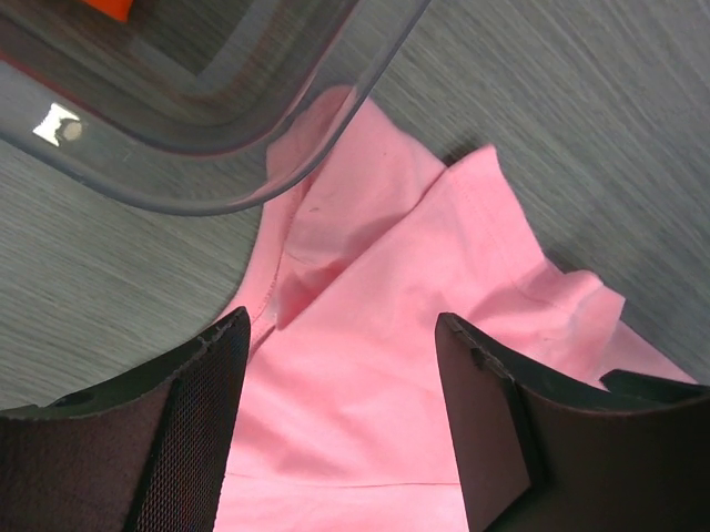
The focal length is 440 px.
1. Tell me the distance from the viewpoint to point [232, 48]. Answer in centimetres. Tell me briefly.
18.0 cm or so.
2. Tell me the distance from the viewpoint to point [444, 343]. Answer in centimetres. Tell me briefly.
13.8 cm or so.
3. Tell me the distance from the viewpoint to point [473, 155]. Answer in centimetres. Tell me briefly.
20.9 cm or so.
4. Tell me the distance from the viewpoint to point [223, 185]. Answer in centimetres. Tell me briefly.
11.1 cm or so.
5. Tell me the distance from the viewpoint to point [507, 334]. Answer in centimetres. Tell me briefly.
23.6 cm or so.
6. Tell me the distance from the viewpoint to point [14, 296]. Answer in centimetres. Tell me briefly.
18.3 cm or so.
